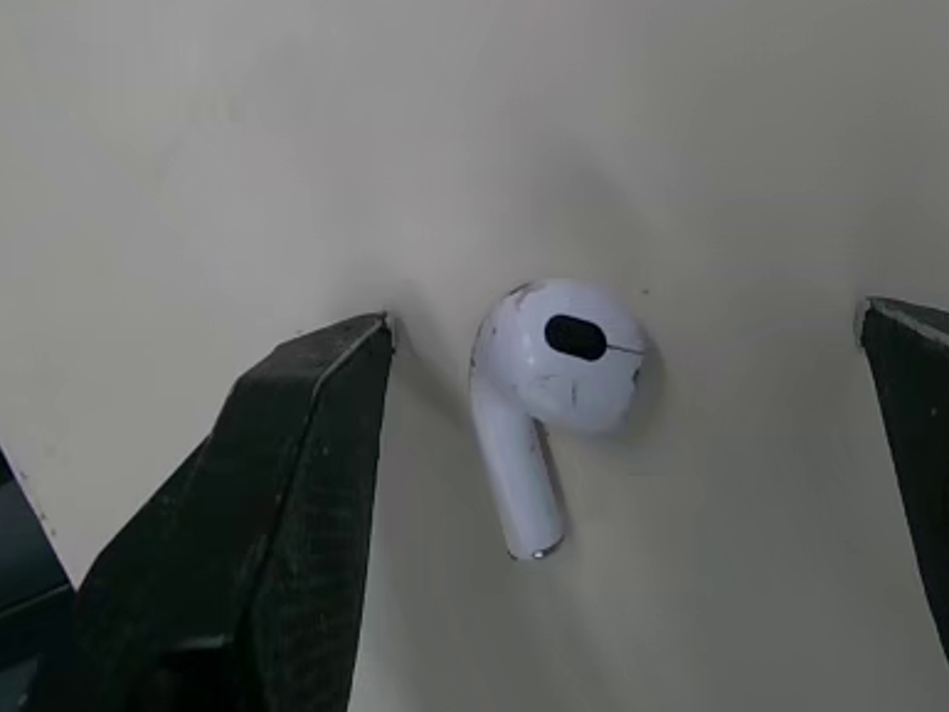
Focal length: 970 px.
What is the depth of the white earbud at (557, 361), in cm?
10.4
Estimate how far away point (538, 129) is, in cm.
10.1
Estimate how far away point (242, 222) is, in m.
0.10
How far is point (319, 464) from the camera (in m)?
0.08
